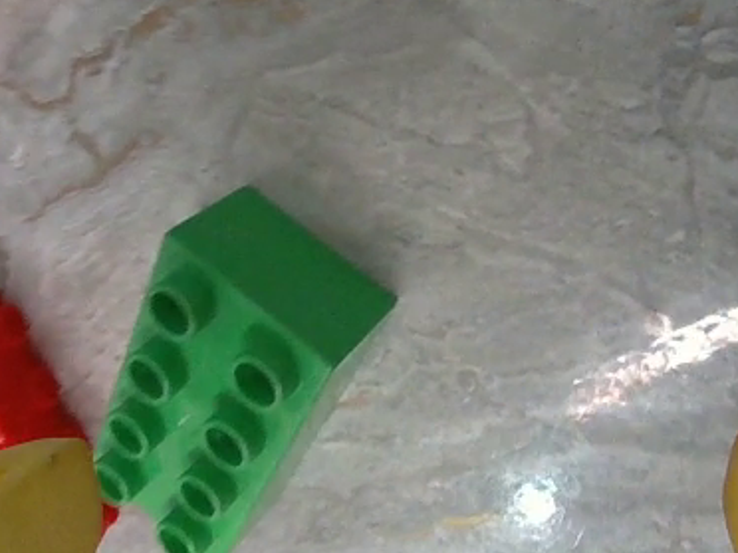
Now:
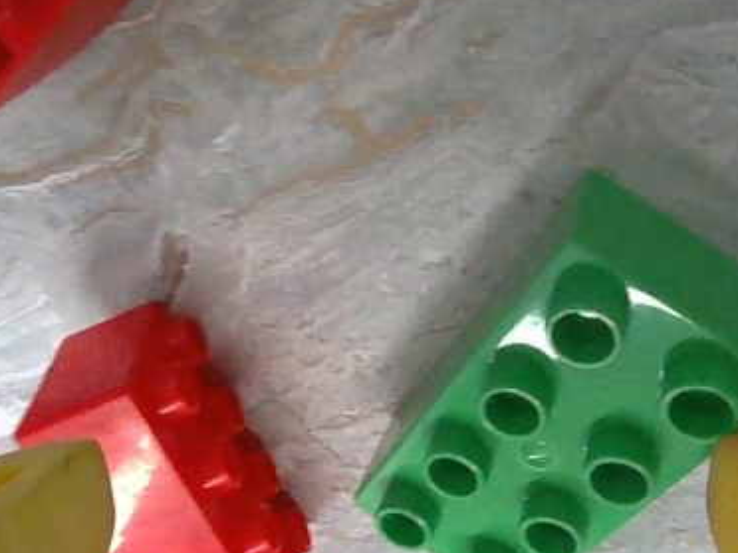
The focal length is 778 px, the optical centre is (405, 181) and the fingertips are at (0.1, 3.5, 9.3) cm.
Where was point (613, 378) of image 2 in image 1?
[213, 355]
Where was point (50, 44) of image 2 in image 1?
out of view
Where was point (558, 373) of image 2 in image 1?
[182, 350]
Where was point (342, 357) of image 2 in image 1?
[117, 346]
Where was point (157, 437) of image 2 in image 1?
out of view
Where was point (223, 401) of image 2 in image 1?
[33, 380]
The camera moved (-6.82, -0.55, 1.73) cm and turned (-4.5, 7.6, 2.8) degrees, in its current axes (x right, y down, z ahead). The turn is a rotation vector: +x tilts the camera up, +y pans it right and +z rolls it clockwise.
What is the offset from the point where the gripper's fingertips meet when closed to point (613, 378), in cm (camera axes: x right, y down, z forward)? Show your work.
In image 1: (213, 355)
Lens distortion: small
Corrected for the turn = (213, 355) rotated by (4.5, -7.6, -2.8) degrees = (111, 310)
Parallax in x = 111 - 613 = -502 px
Pixels from centre = 111 - 405 = -294 px
Depth = (focal length × move right - pixels from centre × move ahead) / parallax = (778 × (-6.82) - (-294) × 1.73) / (-502) = (-5305.96 - (-508.62)) / (-502) = -4797.34 / (-502) = 9.6 cm
Right of the camera = (x - centre x) × depth / focal length = (613 - 405) × 9.6 / 778 = 2.6 cm
Down from the camera = (y - centre y) × depth / focal length = (378 - 181) × 9.6 / 778 = 2.4 cm
Offset = (right, down, depth) - fingertips = (2.6, 2.4, 9.6) - (0.1, 3.5, 9.3) = (2.5, -1.1, 0.3) cm
Between the fingers? maybe
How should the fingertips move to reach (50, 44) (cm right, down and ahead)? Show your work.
In image 1: out of view, so can't triangulate
Depth ≈ 10.7 cm
Right of the camera = (x - centre x) × depth / focal length = (50 - 405) × 10.7 / 778 = -4.9 cm
Down from the camera = (y - centre y) × depth / focal length = (44 - 181) × 10.7 / 778 = -1.9 cm
Offset = (right, down, depth) - fingertips = (-4.9, -1.9, 10.7) - (0.1, 3.5, 9.3) = (-5.0, -5.4, 1.4) cm
Between the fingers? no
